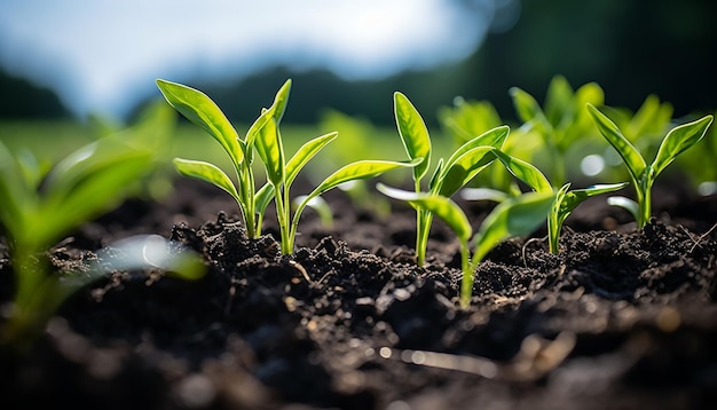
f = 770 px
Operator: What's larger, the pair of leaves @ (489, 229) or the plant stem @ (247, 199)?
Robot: The pair of leaves.
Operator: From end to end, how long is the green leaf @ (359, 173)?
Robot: 1.9 inches.
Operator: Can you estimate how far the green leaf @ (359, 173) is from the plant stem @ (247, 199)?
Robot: 2.1 inches.
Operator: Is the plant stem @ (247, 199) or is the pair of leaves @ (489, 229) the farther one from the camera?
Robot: The plant stem.
